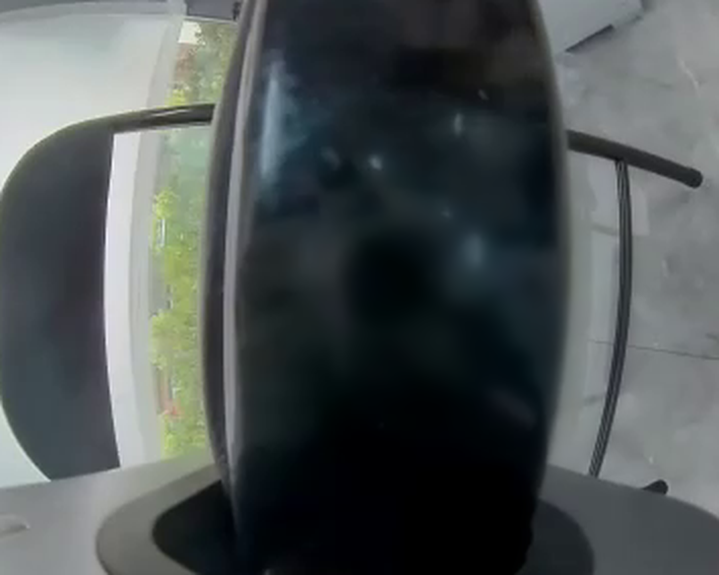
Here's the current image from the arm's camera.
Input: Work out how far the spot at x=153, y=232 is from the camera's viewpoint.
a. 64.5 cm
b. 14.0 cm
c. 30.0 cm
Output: a. 64.5 cm
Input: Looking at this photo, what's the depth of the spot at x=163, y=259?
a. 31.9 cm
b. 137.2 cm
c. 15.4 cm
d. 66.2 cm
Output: d. 66.2 cm
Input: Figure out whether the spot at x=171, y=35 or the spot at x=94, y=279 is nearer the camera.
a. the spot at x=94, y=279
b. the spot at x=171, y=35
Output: a. the spot at x=94, y=279
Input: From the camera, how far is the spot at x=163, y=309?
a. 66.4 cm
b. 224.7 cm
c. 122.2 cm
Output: a. 66.4 cm
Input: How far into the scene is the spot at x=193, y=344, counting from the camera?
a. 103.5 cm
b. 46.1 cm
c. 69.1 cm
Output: c. 69.1 cm
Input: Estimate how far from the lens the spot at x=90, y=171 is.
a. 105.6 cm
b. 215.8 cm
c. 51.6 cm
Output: c. 51.6 cm
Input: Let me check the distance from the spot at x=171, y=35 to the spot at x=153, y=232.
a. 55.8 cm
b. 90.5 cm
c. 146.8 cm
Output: a. 55.8 cm
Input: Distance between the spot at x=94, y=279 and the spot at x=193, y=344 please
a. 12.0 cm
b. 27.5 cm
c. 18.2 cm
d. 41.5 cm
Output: b. 27.5 cm
